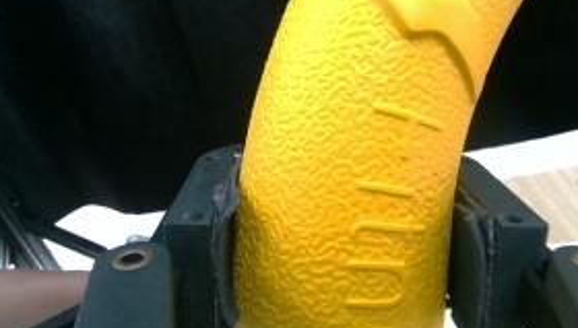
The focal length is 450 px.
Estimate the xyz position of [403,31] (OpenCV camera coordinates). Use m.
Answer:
(0.018, -0.021, 0.071)

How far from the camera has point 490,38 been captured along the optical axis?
0.252 ft

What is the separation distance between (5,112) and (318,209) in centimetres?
150.5

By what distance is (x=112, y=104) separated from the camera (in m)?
1.285

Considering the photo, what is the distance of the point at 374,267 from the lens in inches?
2.93

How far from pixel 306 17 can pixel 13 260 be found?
1759 mm

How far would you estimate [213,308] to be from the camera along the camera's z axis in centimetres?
7.5

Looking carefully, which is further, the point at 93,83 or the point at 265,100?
the point at 93,83

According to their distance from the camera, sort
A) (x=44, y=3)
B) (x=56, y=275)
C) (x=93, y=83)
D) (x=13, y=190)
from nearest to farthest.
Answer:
(x=56, y=275)
(x=44, y=3)
(x=93, y=83)
(x=13, y=190)

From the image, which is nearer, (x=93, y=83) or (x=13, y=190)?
(x=93, y=83)

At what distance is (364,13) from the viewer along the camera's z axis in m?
0.071

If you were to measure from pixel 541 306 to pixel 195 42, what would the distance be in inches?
46.76

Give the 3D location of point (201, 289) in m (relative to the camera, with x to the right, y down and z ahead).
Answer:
(-0.014, 0.021, 0.075)

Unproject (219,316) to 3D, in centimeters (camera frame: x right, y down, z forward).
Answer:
(-1.2, 2.6, 7.7)

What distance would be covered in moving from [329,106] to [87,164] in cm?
149.7

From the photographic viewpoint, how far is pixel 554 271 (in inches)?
2.63

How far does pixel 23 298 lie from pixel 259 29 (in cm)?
88.5

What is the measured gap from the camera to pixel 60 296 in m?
0.414

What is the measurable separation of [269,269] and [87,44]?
4.161ft

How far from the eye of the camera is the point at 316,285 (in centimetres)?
7.6

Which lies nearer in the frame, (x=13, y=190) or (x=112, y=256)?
(x=112, y=256)

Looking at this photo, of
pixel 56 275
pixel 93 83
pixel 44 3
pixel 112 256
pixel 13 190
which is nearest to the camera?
pixel 112 256

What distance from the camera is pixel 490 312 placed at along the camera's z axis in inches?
2.96
